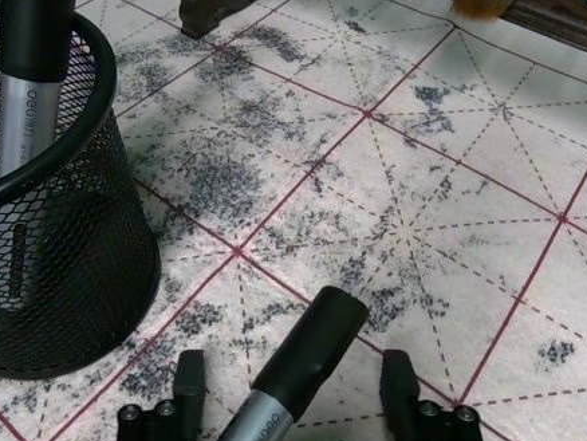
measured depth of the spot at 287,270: 21 centimetres
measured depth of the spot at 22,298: 15 centimetres
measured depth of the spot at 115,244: 17 centimetres
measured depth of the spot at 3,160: 15 centimetres
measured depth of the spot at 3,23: 14 centimetres
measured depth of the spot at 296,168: 24 centimetres
